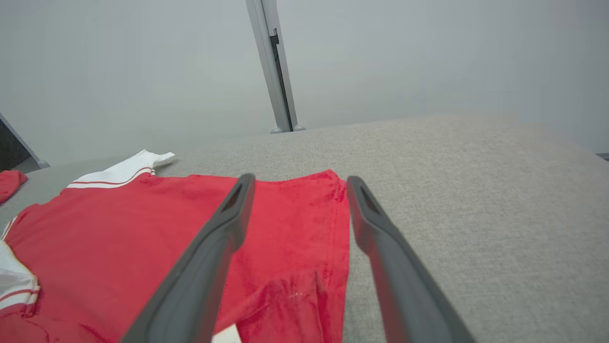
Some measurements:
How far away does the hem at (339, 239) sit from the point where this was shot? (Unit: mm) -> Approx. 190 mm.
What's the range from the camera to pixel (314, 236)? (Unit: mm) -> Approx. 195 mm.
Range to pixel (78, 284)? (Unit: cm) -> Approx. 19.5 cm.
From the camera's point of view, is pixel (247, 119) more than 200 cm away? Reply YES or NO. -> NO.
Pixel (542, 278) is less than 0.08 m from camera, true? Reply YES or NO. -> NO.
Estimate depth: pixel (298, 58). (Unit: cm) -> Approx. 58.8 cm.
